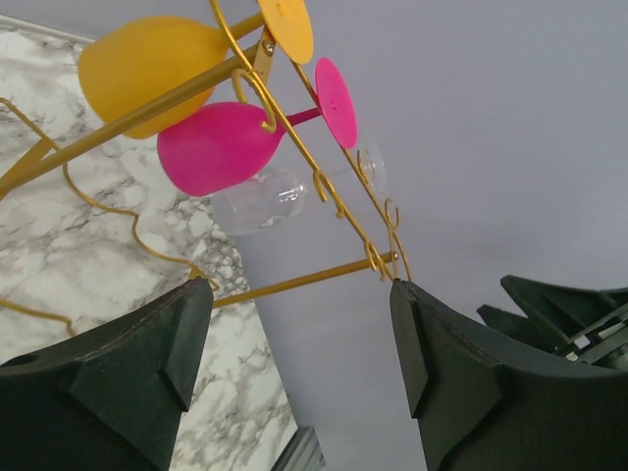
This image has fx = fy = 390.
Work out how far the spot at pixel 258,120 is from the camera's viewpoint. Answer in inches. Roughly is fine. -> Close to 13 in.
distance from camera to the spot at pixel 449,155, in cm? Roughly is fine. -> Its depth is about 56 cm.
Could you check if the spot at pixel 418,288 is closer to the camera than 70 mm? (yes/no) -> no
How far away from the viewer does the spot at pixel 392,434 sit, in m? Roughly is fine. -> 0.71 m from the camera.
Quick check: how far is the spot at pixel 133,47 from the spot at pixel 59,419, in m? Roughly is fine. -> It comes to 0.29 m.
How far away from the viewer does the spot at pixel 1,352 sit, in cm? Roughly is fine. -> It's 35 cm away.
